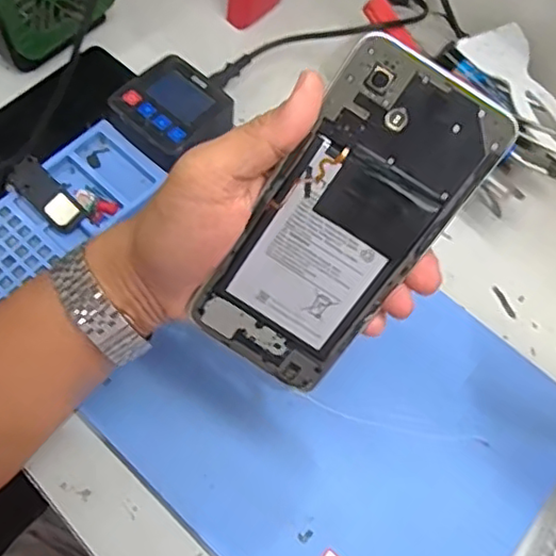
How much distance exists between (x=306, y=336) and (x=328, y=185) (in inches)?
2.98

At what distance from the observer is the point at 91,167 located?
44.3 centimetres

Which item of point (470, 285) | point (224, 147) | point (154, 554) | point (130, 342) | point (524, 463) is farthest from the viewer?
point (470, 285)

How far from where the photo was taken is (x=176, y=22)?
530 mm

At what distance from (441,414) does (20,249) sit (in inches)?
11.32

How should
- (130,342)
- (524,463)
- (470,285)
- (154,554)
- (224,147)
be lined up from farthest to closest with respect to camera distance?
(470,285), (524,463), (154,554), (130,342), (224,147)

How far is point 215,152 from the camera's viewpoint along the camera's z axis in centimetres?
27.2

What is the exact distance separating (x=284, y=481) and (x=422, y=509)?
7.9 cm

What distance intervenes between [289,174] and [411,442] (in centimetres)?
19.6

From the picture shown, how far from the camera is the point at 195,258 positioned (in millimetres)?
292

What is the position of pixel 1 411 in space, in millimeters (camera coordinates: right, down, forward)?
(-145, 69, 332)

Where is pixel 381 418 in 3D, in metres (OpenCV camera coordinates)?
(0.062, 0.084, 0.401)

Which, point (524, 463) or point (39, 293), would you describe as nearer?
point (39, 293)

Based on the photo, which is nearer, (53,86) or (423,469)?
(423,469)

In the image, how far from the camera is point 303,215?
0.294 meters

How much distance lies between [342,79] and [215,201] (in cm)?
7.4

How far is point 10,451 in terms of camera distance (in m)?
0.340

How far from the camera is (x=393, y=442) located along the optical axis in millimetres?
396

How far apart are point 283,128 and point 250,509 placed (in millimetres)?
225

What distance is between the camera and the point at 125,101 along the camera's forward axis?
43.5 centimetres

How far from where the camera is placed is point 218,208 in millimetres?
277

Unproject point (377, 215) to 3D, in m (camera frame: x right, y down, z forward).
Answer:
(0.044, -0.028, 0.288)
